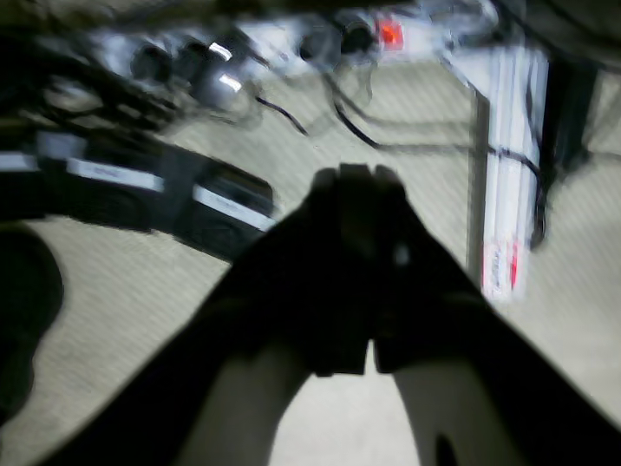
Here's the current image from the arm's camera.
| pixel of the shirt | No shirt in this image. |
| the point at (273, 213) / the point at (389, 72) distance | 226 mm. |
| the white post at (506, 200) camera distance | 584 mm. |
